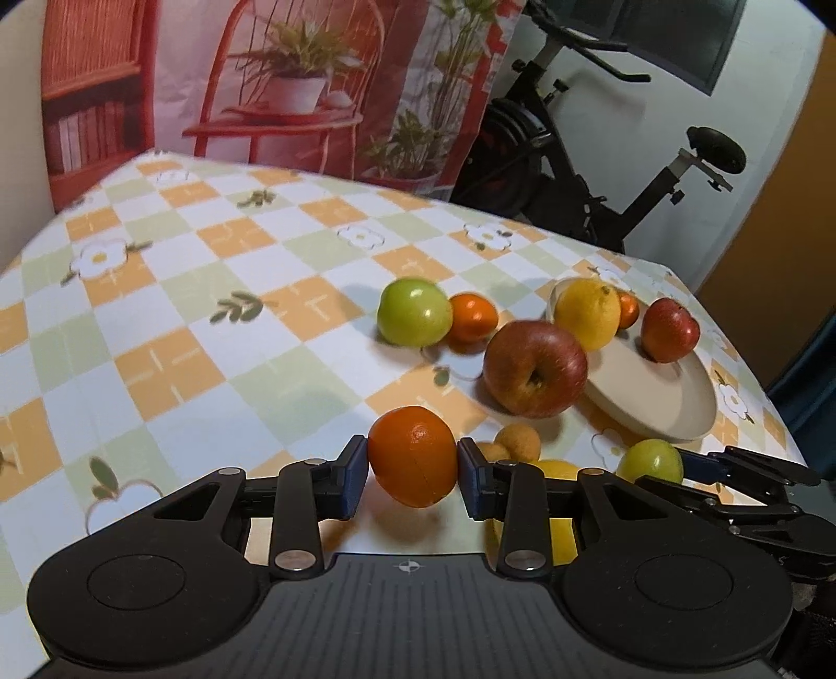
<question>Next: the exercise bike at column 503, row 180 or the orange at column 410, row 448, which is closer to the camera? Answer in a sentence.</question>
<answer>Checking the exercise bike at column 503, row 180 against the orange at column 410, row 448, the one with less depth is the orange.</answer>
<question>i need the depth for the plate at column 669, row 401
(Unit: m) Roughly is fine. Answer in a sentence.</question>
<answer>The depth of the plate at column 669, row 401 is 0.30 meters.</answer>
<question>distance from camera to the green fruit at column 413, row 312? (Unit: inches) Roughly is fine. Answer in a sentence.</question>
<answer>The camera sees the green fruit at column 413, row 312 at a depth of 9 inches.</answer>
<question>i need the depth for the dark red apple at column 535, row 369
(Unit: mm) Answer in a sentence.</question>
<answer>The dark red apple at column 535, row 369 sits 220 millimeters from the camera.</answer>
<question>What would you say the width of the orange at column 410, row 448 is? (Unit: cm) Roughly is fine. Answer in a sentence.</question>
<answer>The orange at column 410, row 448 measures 3 centimeters across.</answer>
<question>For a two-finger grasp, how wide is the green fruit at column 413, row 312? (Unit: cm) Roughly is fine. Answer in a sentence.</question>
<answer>The width of the green fruit at column 413, row 312 is 5 centimeters.</answer>
